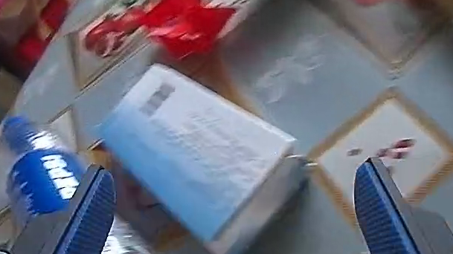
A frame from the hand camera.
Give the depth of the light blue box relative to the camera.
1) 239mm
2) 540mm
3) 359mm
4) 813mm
1
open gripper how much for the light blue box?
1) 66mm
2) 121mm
1
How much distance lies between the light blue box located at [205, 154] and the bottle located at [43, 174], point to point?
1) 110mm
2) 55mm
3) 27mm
1
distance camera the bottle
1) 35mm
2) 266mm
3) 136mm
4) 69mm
2
